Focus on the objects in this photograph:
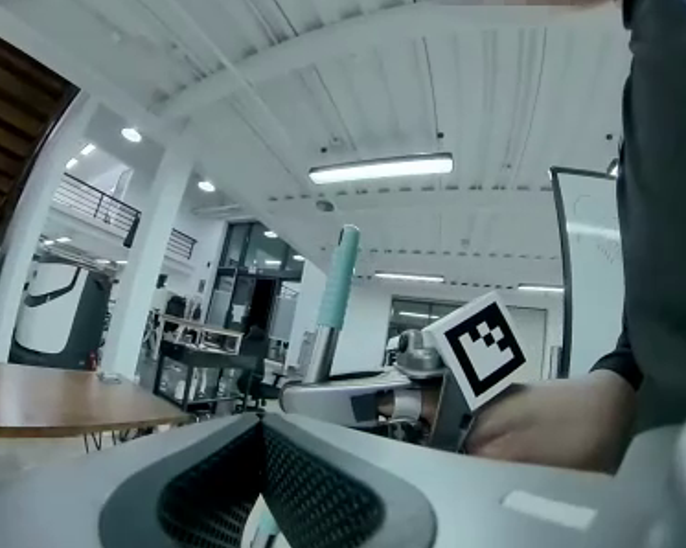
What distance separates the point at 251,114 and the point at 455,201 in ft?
6.80

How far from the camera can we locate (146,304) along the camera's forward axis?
1.77m

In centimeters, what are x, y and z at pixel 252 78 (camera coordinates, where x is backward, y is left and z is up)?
(-149.0, 49.4, 126.2)

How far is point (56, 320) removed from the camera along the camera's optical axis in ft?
4.39

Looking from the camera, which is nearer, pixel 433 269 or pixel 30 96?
pixel 30 96

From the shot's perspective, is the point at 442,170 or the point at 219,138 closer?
the point at 442,170

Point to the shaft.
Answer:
(258, 543)

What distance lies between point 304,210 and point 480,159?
1.94 metres

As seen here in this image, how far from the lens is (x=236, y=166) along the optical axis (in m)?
2.69

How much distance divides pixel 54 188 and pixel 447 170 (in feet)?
9.37

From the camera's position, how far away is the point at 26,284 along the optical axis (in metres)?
1.30

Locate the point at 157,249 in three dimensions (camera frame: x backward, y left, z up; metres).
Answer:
(-1.847, 1.446, 0.210)

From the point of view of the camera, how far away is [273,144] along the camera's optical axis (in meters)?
2.38

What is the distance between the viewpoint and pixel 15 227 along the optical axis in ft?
4.11

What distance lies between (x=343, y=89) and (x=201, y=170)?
4.992ft

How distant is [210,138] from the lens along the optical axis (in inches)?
89.73

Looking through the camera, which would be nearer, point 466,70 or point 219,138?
point 466,70

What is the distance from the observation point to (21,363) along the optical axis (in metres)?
1.07
